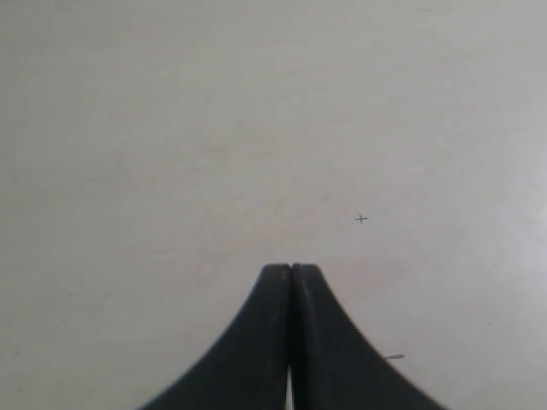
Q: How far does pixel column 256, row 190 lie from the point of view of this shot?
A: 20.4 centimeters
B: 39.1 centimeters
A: B
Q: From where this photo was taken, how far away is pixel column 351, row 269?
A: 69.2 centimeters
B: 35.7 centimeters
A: B
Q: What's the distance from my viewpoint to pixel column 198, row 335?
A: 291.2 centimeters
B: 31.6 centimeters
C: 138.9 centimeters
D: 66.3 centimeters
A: B
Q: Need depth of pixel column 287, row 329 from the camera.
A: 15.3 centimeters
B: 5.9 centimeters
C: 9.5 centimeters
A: C
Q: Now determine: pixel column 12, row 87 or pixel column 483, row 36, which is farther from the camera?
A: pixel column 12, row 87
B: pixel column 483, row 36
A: B
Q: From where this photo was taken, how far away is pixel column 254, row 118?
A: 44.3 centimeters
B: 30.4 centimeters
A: A
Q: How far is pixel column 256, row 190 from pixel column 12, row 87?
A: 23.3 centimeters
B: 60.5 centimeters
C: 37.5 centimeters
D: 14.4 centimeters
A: A
